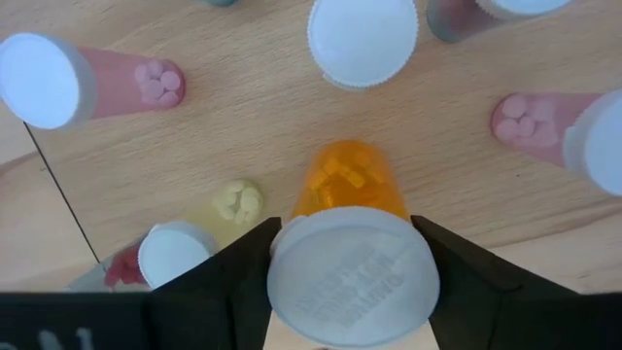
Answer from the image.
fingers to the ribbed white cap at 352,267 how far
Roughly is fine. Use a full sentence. The ribbed white cap at 352,267 is located 3 cm from the end effector's fingertips.
